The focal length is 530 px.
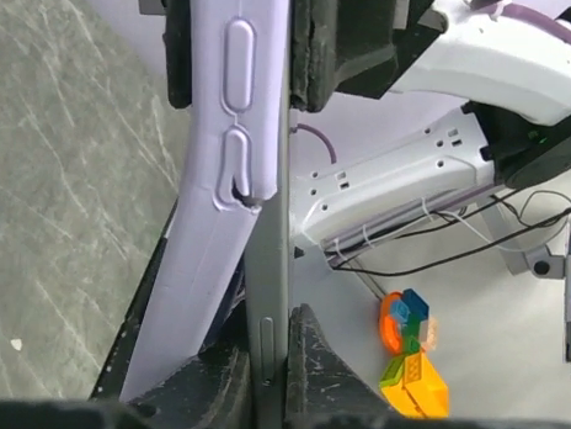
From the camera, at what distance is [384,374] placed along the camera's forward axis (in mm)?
882

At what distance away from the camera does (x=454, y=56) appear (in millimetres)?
325

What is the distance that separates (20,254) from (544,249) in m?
0.741

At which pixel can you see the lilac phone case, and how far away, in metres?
(213,184), 0.088 metres

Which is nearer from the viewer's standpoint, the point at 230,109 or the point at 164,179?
the point at 230,109

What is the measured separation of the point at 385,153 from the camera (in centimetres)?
48.3

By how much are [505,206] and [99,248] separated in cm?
60.8

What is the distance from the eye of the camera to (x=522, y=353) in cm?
133.7

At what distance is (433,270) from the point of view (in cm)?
110.7

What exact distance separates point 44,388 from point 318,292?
18.74 inches

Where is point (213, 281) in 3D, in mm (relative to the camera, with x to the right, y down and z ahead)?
(-13, 12, 94)

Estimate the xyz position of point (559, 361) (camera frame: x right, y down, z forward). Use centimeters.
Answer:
(72.8, 39.0, 136.3)

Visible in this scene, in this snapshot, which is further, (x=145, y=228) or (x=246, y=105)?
(x=145, y=228)

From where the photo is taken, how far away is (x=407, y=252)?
2.951 ft

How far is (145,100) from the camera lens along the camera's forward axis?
2.238ft

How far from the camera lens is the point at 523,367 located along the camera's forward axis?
4.546 feet

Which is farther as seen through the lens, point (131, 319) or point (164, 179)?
point (164, 179)

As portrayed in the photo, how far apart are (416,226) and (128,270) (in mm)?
488
